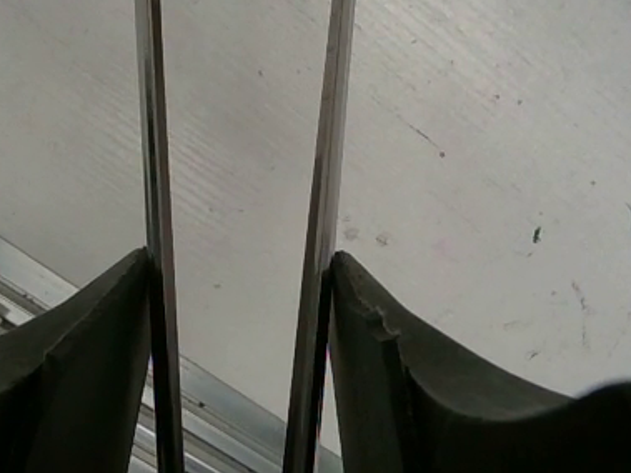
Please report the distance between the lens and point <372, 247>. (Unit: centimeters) 31.4
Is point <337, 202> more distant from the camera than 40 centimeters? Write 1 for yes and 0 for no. 0
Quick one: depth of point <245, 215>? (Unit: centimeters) 30.3
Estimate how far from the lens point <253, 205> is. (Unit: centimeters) 30.2
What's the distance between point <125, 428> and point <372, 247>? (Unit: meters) 0.207
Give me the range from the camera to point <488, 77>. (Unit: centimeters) 29.0
